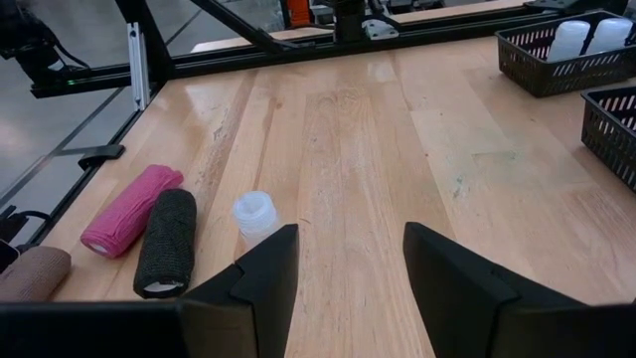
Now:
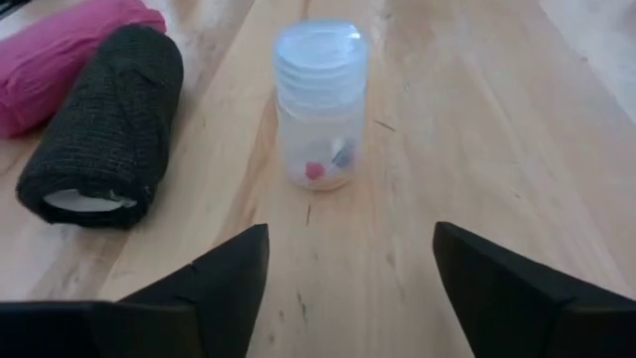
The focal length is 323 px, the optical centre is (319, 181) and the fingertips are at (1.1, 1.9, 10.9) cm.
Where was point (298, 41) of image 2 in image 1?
[244, 207]
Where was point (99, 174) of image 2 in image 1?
[167, 273]
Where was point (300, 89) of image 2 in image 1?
[246, 227]
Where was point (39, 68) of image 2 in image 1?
[128, 221]
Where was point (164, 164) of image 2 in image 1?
[193, 262]
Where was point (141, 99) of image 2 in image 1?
[179, 233]
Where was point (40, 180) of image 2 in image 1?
[143, 281]
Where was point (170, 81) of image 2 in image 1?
[190, 217]
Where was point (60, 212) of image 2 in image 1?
[150, 293]
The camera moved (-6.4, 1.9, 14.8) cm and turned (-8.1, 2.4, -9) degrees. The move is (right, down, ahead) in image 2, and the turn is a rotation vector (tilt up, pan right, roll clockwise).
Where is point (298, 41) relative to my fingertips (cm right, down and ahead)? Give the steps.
In image 1: (244, 207)
Lens distortion: small
With the camera's turn undone = (244, 207) rotated by (8.1, -2.4, 9) degrees = (230, 148)
Parallax in y = 148 - 41 = 107 px
Pixels from centre = 148 - 181 = -33 px
Depth = (focal length * move down - pixels from centre * move ahead) / parallax = (323 * 1.9 - (-33) * 14.8) / 107 = (613.7 - (-488.4)) / 107 = 1102.1 / 107 = 10.3 cm
Right of the camera = (x - centre x) * depth / focal length = (298 - 319) * 10.3 / 323 = -0.7 cm
Down from the camera = (y - centre y) * depth / focal length = (41 - 181) * 10.3 / 323 = -4.5 cm
From the fingertips = (right, down, depth) - fingertips = (-0.7, -4.5, 10.3) - (1.1, 1.9, 10.9) = (-1.8, -6.4, -0.6) cm
Between the fingers? no
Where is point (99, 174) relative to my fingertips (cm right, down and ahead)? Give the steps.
In image 1: (167, 273)
Lens distortion: small
With the camera's turn undone = (167, 273) rotated by (8.1, -2.4, 9) degrees = (145, 201)
Parallax in x = 145 - 99 = 46 px
Pixels from centre = 145 - 319 = -174 px
Depth = (focal length * move right - pixels from centre * move ahead) / parallax = (323 * (-6.4) - (-174) * 14.8) / 46 = (-2067.2 - (-2575.2)) / 46 = 508 / 46 = 11.0 cm
Right of the camera = (x - centre x) * depth / focal length = (99 - 319) * 11.0 / 323 = -7.5 cm
Down from the camera = (y - centre y) * depth / focal length = (174 - 181) * 11.0 / 323 = -0.2 cm
From the fingertips = (right, down, depth) - fingertips = (-7.5, -0.2, 11.0) - (1.1, 1.9, 10.9) = (-8.6, -2.1, 0.1) cm
Between the fingers? no
